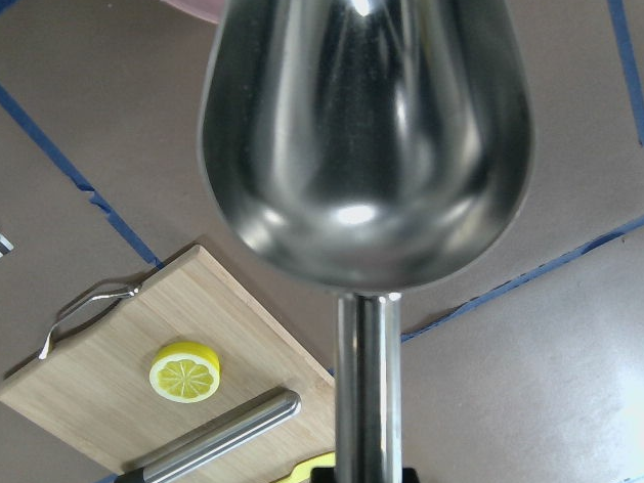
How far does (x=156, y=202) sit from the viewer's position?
366 mm

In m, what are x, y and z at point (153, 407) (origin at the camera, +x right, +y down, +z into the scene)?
(-0.159, 0.157, 0.447)

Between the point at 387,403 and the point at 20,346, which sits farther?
the point at 20,346

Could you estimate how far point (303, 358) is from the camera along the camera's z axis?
0.438m

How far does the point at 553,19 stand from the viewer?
0.329 metres

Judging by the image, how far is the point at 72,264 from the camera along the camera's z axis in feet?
1.261

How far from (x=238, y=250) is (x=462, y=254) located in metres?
0.278

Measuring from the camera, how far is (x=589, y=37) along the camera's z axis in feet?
1.106

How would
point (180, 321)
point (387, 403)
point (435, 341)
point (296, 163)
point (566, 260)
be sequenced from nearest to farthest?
point (387, 403), point (296, 163), point (180, 321), point (566, 260), point (435, 341)

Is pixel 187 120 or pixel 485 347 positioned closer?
pixel 187 120

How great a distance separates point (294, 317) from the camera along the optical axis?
43.5cm

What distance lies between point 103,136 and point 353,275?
28.0 cm

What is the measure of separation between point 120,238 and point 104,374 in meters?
0.131

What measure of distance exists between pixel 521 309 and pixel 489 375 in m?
0.086

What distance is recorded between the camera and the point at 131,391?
435 mm

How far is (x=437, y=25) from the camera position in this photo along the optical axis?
13.2 cm

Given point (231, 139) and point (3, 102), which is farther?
point (3, 102)

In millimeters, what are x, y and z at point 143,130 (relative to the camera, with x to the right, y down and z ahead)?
(-127, -79, 338)

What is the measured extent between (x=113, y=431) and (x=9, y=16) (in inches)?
14.27

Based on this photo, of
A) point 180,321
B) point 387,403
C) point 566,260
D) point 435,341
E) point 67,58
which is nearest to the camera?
point 387,403

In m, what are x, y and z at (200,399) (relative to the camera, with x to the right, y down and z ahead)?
(-0.109, 0.142, 0.427)

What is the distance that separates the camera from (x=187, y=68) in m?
0.321

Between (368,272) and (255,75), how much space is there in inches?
2.47
